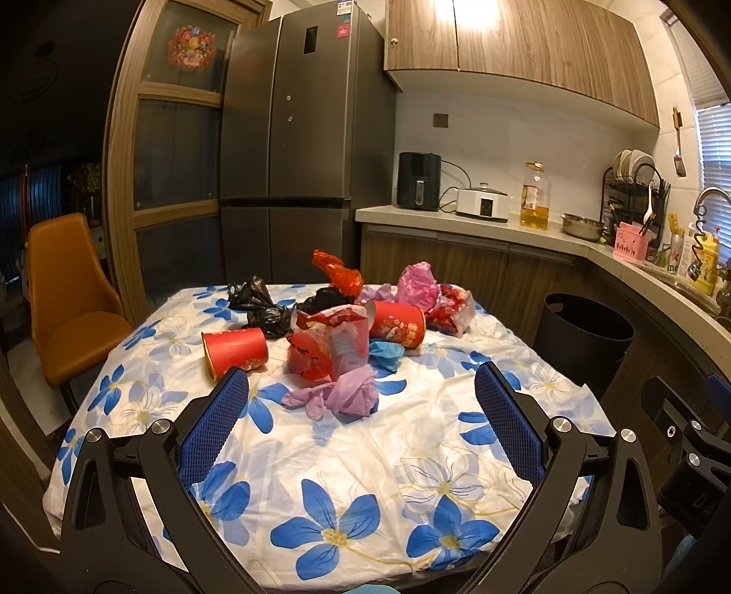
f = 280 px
Question: Is the camera more than 30 centimeters away from point x=327, y=524? Yes or no?
Answer: no

Question: I'd like the distance from the camera to point x=458, y=247. Round it.
Answer: around 105 centimeters

Question: If I'm looking through this camera, how far away is point x=309, y=174? Round it.
Answer: around 102 centimeters

Question: What's the spatial distance between point x=407, y=429 and point x=327, y=524? Round it.
Answer: around 15 centimeters

Question: How far away does point x=407, y=429 sit from the point where this was shot? Round it.
Answer: around 29 centimeters

Question: Quick one: depth of point x=503, y=290? Round it.
Answer: around 103 centimeters

Question: From where this photo was taken, how far away is point x=568, y=113? Round it.
Answer: around 104 centimeters

Question: What's the distance to point x=261, y=341 from the camera position? Round it.
Answer: around 35 centimeters

